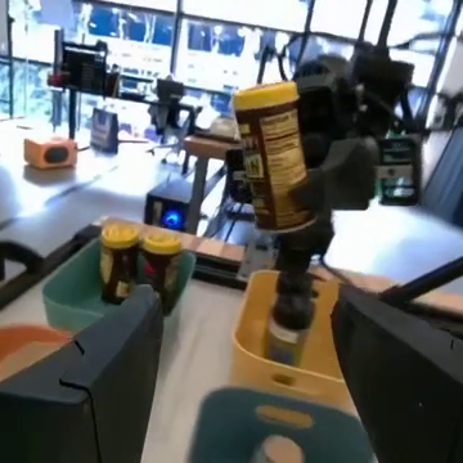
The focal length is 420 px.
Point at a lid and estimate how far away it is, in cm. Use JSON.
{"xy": [118, 236], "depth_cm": 54.8}
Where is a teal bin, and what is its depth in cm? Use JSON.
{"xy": [76, 317], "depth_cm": 42.4}
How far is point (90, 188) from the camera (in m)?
3.71
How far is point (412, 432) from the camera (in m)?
0.07
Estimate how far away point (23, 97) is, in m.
4.42
